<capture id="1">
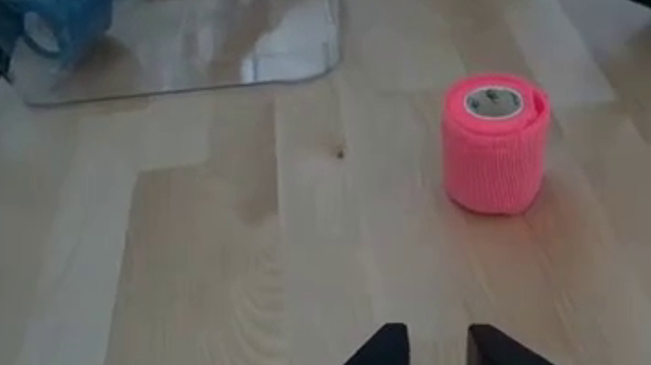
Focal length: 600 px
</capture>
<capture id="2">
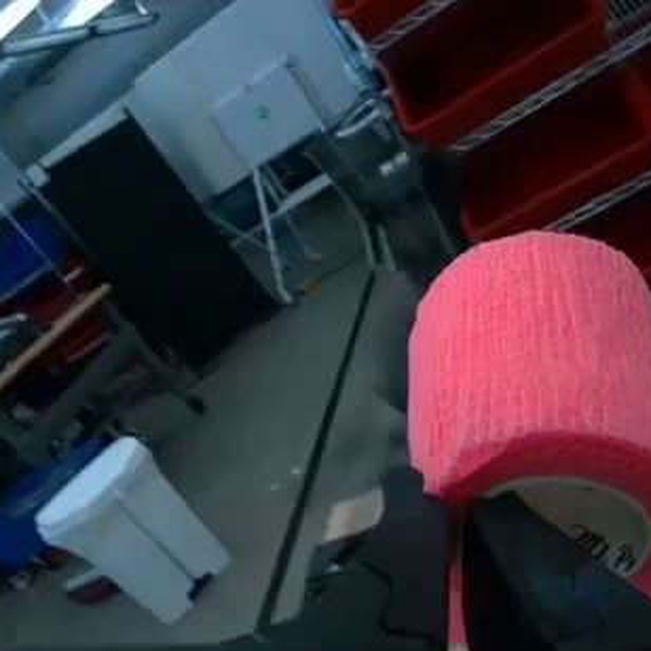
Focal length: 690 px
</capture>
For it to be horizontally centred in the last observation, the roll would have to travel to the left.
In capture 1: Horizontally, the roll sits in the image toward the right.
